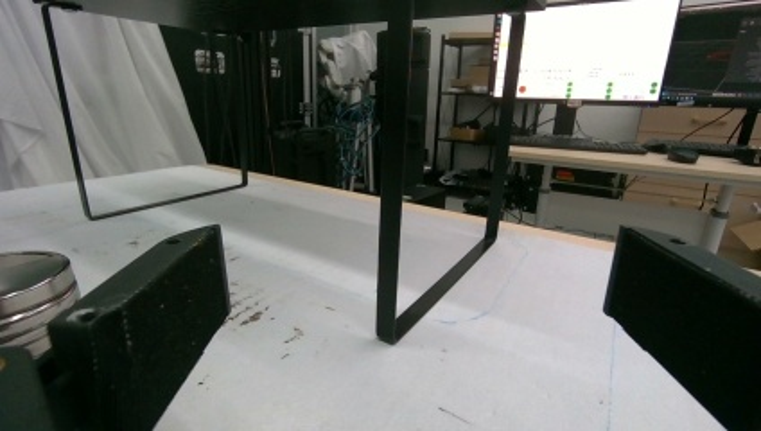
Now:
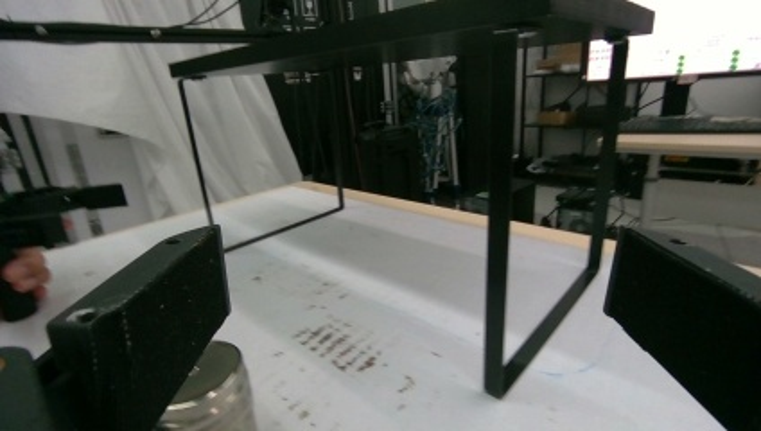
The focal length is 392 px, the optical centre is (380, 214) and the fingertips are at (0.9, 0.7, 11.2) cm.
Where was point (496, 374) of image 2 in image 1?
[388, 322]
